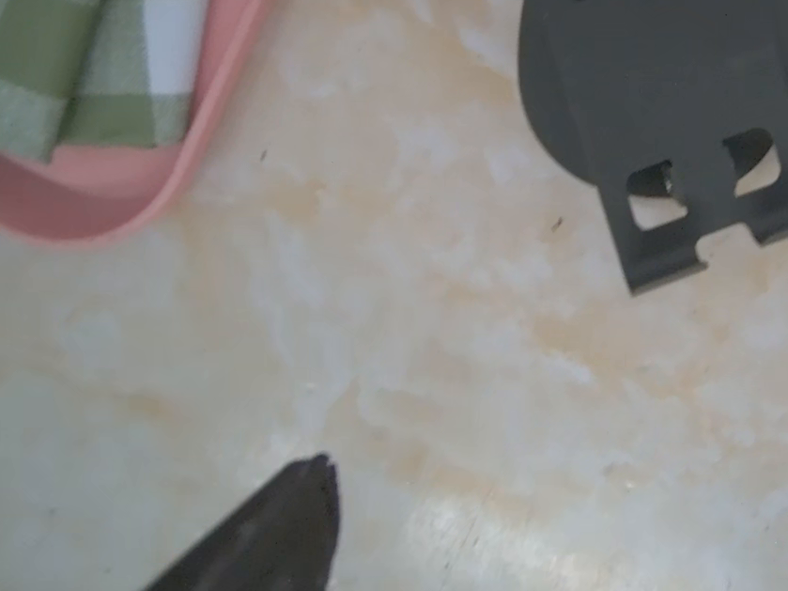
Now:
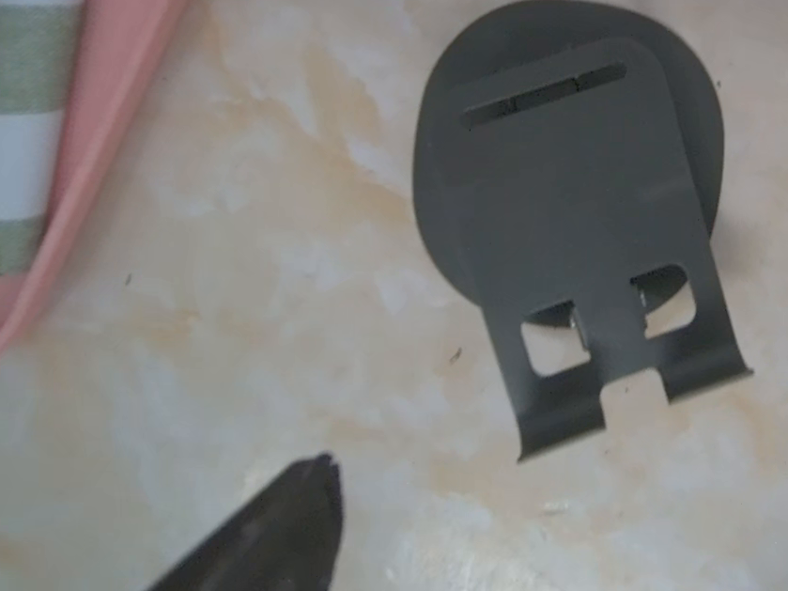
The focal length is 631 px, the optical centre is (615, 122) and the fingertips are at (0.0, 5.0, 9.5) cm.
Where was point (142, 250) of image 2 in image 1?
[275, 128]
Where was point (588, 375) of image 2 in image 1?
[685, 228]
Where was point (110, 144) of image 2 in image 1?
[253, 27]
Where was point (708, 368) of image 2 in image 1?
out of view
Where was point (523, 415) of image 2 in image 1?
[628, 262]
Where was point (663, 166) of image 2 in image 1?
[751, 37]
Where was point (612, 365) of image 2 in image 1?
[707, 219]
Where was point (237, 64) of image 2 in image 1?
out of view
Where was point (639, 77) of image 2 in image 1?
out of view
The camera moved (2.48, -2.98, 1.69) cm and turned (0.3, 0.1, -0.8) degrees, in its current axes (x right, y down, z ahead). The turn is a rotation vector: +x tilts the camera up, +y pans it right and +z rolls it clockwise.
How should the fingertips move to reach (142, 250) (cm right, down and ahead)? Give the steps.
Same point in image 1: (275, 128)
Lens distortion: small
Without the rotation = (275, 128) rotated by (-0.3, -0.1, 0.8) degrees = (273, 127)
Shift in x = 273 - 142 = 131 px
Pixels from centre = 273 - 615 = -342 px
Depth = (focal length * move right - pixels from centre * move ahead) / shift = (631 * 2.48 - (-342) * 1.69) / 131 = (1564.88 - (-577.98)) / 131 = 2142.86 / 131 = 16.4 cm
Right of the camera: about -12.4 cm
Down from the camera: about 3.1 cm
From the fingertips = (right, down, depth) - fingertips = (-12.4, 3.1, 16.4) - (0.0, 5.0, 9.5) = (-12.4, -1.9, 6.9) cm
Between the fingers? no
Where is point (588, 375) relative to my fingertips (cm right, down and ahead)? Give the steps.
Same point in image 1: (685, 228)
Lens distortion: small
Without the rotation = (685, 228) rotated by (-0.3, -0.1, 0.8) degrees = (682, 232)
Shift in y = 232 - 375 = -143 px
Pixels from centre = 232 - 122 = 110 px
Depth = (focal length * move down - pixels from centre * move ahead) / shift = (631 * (-2.98) - 110 * 1.69) / (-143) = (-1880.38 - 185.9) / (-143) = -2066.28 / (-143) = 14.4 cm
Right of the camera: about -0.6 cm
Down from the camera: about 5.4 cm
From the fingertips = (right, down, depth) - fingertips = (-0.6, 5.4, 14.4) - (0.0, 5.0, 9.5) = (-0.6, 0.4, 4.9) cm
Between the fingers? no
